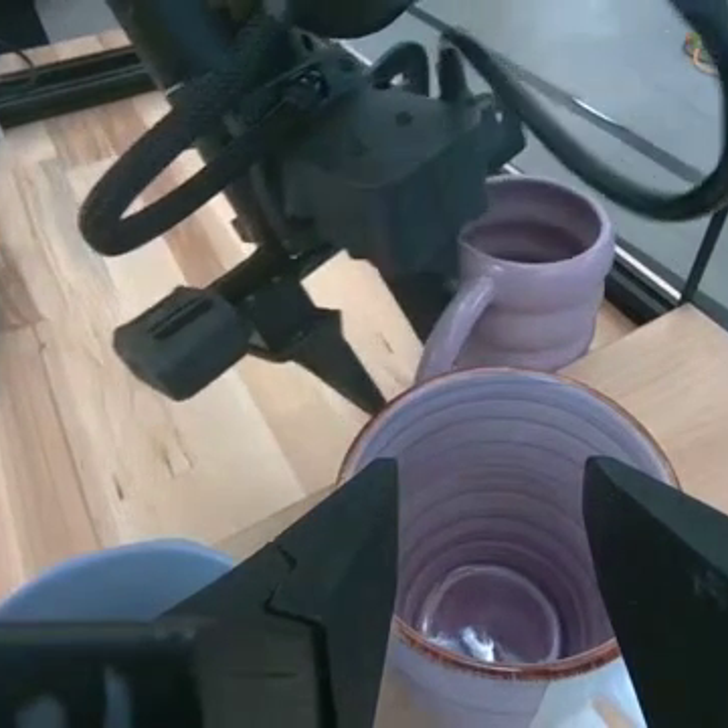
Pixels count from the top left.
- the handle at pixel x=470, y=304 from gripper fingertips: 17.3cm
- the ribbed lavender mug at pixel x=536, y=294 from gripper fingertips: 18.4cm
